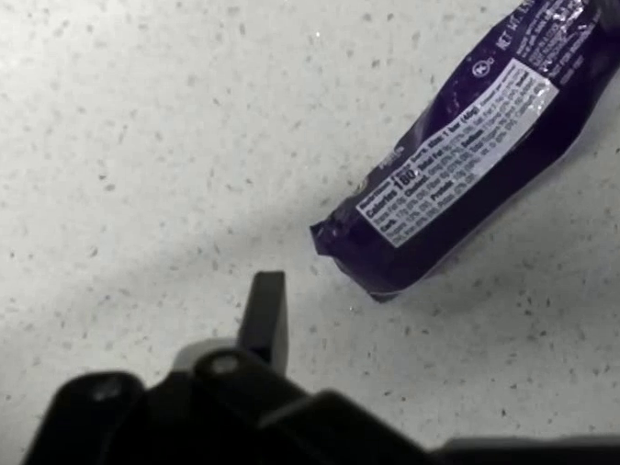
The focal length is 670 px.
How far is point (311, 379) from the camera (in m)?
0.25
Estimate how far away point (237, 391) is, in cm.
10.5
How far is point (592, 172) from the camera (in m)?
0.24
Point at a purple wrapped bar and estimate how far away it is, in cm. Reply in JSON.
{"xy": [486, 120], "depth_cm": 21.2}
